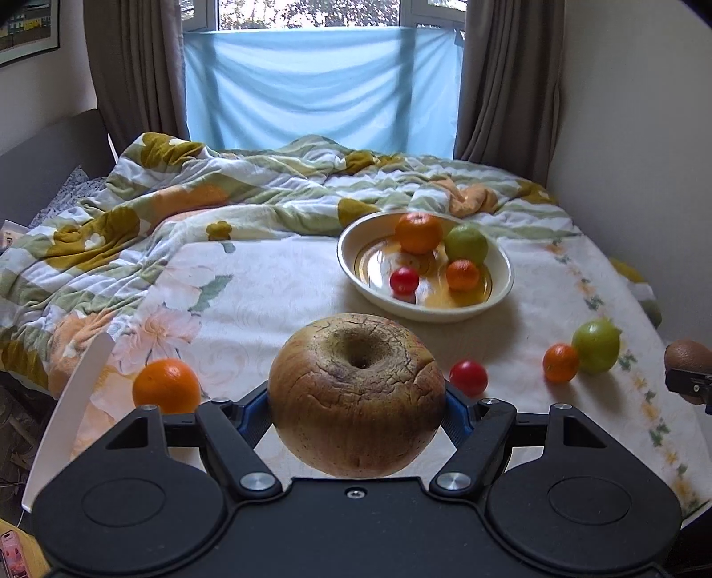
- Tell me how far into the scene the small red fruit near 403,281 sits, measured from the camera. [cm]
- approx. 32.6 centimetres
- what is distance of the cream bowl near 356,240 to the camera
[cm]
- approx. 38.6 centimetres
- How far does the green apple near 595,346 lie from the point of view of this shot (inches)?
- approx. 9.9 inches
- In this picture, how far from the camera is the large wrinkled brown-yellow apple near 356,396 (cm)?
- approx. 9.9 centimetres
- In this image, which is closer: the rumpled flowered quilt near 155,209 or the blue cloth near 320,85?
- the rumpled flowered quilt
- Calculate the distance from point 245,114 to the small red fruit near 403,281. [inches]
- approx. 56.9 inches
